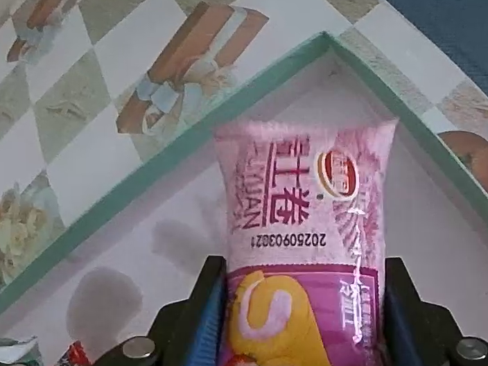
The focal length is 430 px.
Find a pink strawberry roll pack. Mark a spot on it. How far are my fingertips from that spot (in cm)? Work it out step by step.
Where the fingertips would meet: at (300, 272), depth ≈ 12.9 cm
Pink strawberry roll pack: at (303, 319), depth ≈ 9.1 cm
Ahead = object depth − fingertip depth = 9.1 − 12.9 = -3.8 cm
Right of the fingertips ≈ 0.0 cm
Down from the fingertips ≈ 0.0 cm
Straight-line distance = √(ahead² + right² + down²) = √((-3.8)² + 0.0² + 0.0²) = 3.8 cm
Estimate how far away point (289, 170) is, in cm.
10.6
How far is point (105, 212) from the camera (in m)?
0.196
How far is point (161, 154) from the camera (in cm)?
18.7
